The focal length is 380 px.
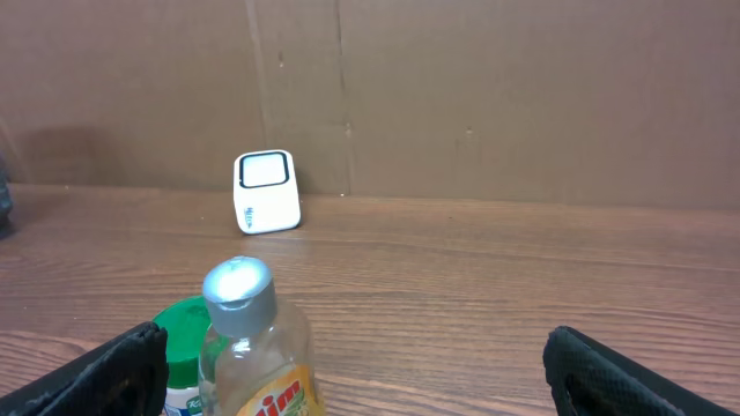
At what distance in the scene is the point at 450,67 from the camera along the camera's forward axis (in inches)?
21.28

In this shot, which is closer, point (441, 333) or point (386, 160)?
point (441, 333)

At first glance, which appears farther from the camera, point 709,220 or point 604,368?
point 709,220

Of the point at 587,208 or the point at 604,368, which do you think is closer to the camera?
the point at 604,368

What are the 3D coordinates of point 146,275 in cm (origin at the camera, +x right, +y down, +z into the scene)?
(-27.4, 8.6, 46.3)

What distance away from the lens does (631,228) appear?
1.662ft

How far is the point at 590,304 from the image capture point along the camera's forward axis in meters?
0.375

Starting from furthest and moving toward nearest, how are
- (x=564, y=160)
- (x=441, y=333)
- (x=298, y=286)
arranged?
(x=564, y=160) → (x=298, y=286) → (x=441, y=333)

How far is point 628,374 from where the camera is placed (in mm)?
68

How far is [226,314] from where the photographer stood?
16.4cm

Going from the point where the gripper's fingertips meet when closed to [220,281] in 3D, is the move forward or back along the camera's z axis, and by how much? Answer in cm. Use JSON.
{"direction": "forward", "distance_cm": 7.1}

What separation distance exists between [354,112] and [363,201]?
0.480 ft

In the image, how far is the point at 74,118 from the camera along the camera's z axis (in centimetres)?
73.1

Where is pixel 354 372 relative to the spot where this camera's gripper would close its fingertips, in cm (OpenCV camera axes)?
(-1.0, 10.5, 21.9)

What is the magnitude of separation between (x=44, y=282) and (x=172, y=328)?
0.335 meters

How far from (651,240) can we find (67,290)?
72.2cm

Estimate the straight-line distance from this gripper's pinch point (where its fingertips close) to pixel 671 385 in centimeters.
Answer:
6.1

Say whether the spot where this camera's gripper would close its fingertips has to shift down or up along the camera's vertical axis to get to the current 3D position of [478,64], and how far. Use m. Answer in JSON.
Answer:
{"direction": "up", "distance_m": 0.237}

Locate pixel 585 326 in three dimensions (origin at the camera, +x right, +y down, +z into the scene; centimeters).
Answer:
(20.5, 11.2, 34.7)

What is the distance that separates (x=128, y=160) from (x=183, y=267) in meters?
0.400

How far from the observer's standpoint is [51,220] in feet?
2.058

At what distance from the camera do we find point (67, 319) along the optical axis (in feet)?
1.288

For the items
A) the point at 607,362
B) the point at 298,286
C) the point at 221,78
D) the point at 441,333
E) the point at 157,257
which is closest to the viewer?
the point at 607,362

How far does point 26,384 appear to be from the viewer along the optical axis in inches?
12.58

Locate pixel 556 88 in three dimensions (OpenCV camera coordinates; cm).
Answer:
(26.6, -16.5, 52.1)

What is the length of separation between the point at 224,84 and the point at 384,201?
0.333 meters

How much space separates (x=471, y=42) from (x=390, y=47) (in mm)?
114
